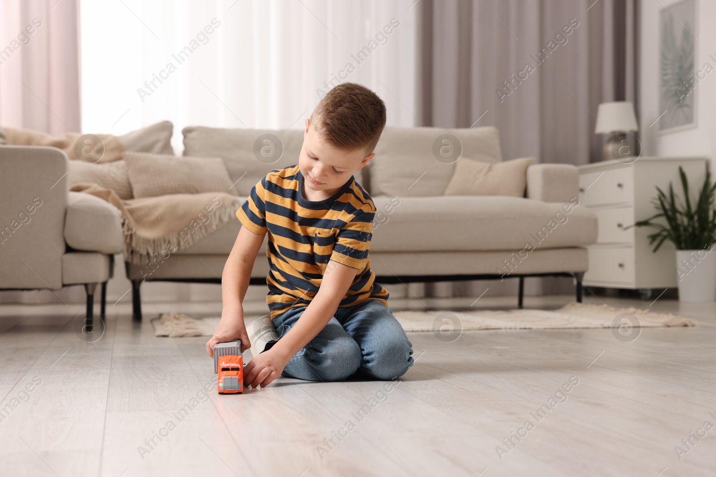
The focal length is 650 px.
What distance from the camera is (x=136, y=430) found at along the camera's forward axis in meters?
0.87

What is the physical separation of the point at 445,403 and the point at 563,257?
1.81 meters

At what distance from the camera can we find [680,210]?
134 inches

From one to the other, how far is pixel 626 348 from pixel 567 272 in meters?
1.08

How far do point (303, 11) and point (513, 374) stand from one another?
2.99 meters

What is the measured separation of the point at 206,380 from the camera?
4.06 ft

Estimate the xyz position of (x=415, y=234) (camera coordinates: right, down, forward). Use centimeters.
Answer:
(22, -2, 256)

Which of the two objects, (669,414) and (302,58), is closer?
(669,414)

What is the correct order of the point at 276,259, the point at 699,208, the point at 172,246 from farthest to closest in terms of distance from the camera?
the point at 699,208
the point at 172,246
the point at 276,259

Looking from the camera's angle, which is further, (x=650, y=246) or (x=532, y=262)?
(x=650, y=246)

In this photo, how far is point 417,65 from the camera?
12.8ft

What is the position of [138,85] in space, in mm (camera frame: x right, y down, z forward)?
(-1191, -829, 3529)

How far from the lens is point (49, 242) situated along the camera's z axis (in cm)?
200

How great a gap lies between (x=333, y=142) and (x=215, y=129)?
2166 millimetres

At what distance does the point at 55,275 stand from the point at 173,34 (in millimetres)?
1992

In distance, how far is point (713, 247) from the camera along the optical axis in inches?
128

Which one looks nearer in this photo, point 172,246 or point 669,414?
point 669,414

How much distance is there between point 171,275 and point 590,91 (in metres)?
2.97

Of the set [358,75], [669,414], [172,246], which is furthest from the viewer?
[358,75]

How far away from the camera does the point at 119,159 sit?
9.50 ft

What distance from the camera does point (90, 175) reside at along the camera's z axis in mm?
2691

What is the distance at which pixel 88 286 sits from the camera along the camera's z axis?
2062 mm

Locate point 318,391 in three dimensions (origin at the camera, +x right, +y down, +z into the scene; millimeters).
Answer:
(-69, 268, 1141)
